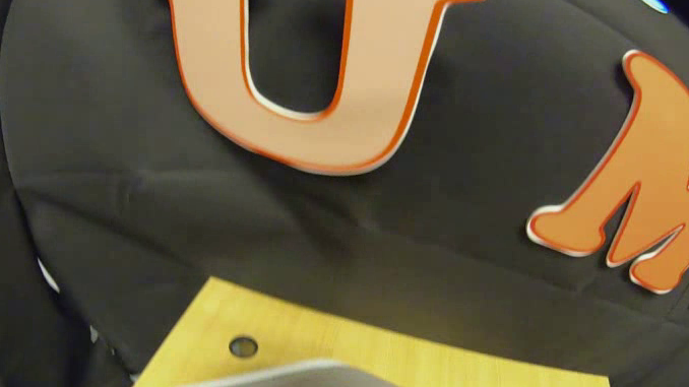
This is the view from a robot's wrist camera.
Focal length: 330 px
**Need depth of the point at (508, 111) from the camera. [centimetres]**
29.5

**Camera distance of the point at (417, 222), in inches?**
16.0

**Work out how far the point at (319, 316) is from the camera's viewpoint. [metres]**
0.624

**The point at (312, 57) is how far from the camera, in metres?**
0.310

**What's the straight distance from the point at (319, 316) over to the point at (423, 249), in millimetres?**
321

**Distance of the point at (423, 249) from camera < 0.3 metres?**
No.

